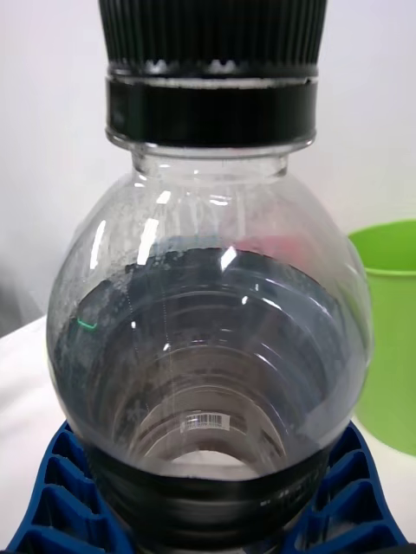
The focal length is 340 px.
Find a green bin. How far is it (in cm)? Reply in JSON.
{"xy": [391, 329], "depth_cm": 32.6}
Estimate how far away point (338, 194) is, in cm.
47.5
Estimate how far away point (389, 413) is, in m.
0.368
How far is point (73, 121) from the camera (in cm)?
77.7
